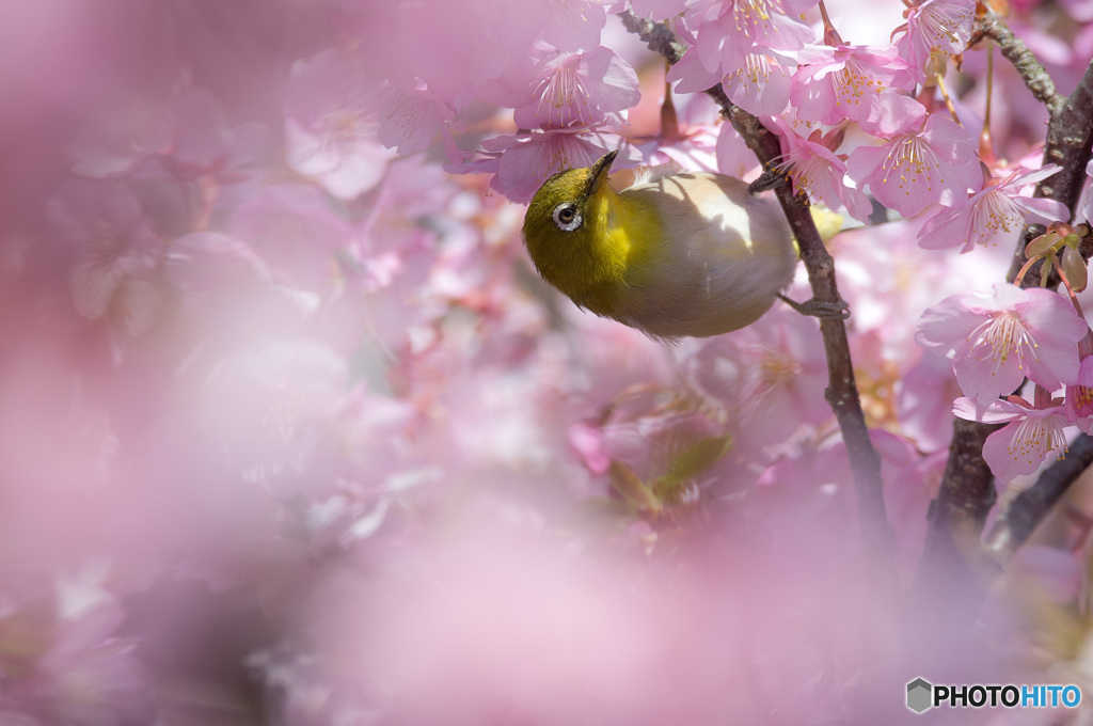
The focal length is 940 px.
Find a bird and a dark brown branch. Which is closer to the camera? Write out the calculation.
Bird: pixel (661, 247), depth ≈ 24.4 cm
Dark brown branch: pixel (821, 290), depth ≈ 21.3 cm
Comparison: 21.3 < 24.4
Answer: dark brown branch
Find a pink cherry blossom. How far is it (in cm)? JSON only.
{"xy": [1007, 341], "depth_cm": 19.1}
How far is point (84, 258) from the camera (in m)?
0.232
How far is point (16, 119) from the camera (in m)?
0.216
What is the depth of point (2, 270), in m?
0.223
